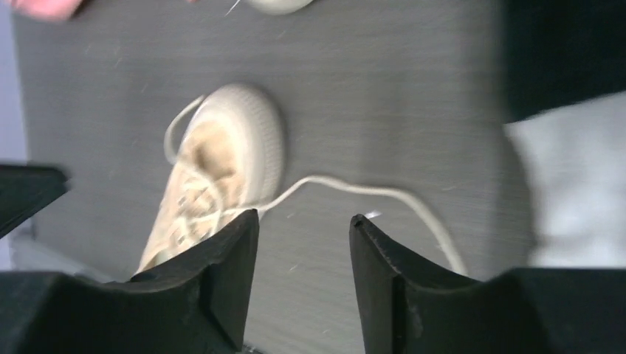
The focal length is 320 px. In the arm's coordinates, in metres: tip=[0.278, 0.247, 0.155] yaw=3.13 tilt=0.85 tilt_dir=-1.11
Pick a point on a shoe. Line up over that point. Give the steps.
Shoe: at (229, 160)
Where the gripper would land: (381, 181)
Error right in the picture ≈ -0.127 m
Error up in the picture ≈ 0.018 m
Picture right, in the arm's axes = (cos(yaw), sin(yaw)) = (cos(3.13), sin(3.13)) = (-1.000, 0.012)
Picture up, in the arm's axes = (-sin(yaw), cos(yaw)) = (-0.012, -1.000)
Move = error right · picture right + error up · picture up = -0.127 · (-1.000, 0.012) + 0.018 · (-0.012, -1.000) = (0.127, -0.020) m
Goal = tip + move = (0.278, 0.247) + (0.127, -0.020) = (0.405, 0.227) m
Distance to move = √(0.127² + (-0.020)²) = 0.129 m
Lined up already (within 0.02 m)? 0.129 ≥ 0.02, so no
